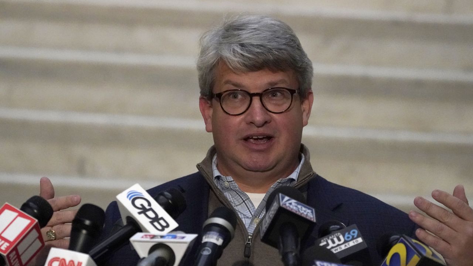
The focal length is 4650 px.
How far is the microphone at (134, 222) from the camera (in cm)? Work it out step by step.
Edge pixels: (88, 253), (186, 207)
Real span across the line of sight ≈ 16.2 cm
Apparent span = √((186 − 88)² + (253 − 207)²) = 108 px
Distance from the camera = focal length × real span ÷ apparent span = 4650 × 16.2 ÷ 108 = 697.5 cm
